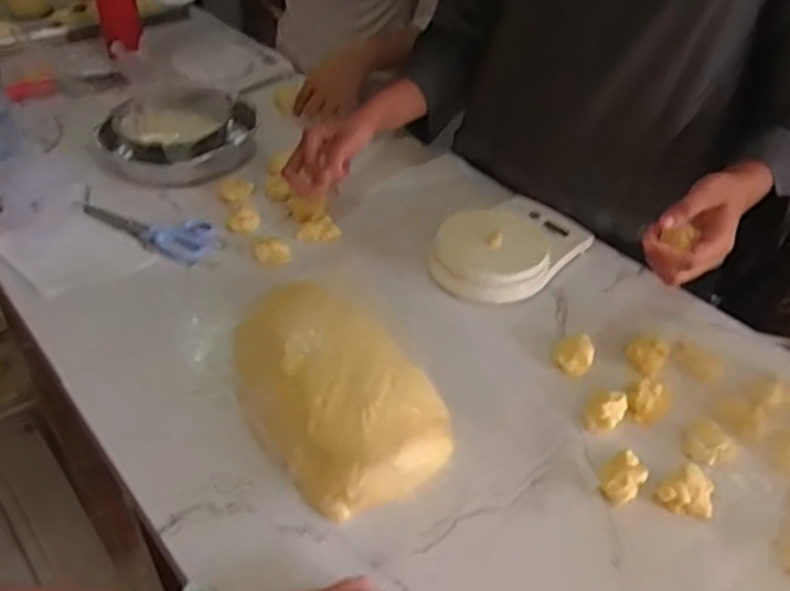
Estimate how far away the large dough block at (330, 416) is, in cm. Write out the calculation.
Edge pixels: (267, 294), (408, 494)
Real size ≈ 21.9 cm
Size in the image = sqrt((408 - 267)^2 + (494 - 294)^2) = 245 px
Focal length ≈ 700 px
Distance from the camera = focal length * real size / size in the image = 700 * 21.9 / 245 = 62.6 cm
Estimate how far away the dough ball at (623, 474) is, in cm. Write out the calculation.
Edge pixels: (603, 494), (641, 463)
Real size ≈ 4.1 cm
Size in the image = sqrt((641 - 603)^2 + (494 - 463)^2) = 49 px
Distance from the camera = focal length * real size / size in the image = 700 * 4.1 / 49 = 58.6 cm
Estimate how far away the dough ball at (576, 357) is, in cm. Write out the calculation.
Edge pixels: (577, 333), (577, 377)
Real size ≈ 4.4 cm
Size in the image = 377 - 333 = 44 px
Distance from the camera = focal length * real size / size in the image = 700 * 4.4 / 44 = 70.0 cm
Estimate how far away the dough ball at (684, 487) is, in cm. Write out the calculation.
Edge pixels: (655, 490), (713, 490)
Real size ≈ 4.8 cm
Size in the image = 713 - 655 = 58 px
Distance from the camera = focal length * real size / size in the image = 700 * 4.8 / 58 = 57.9 cm
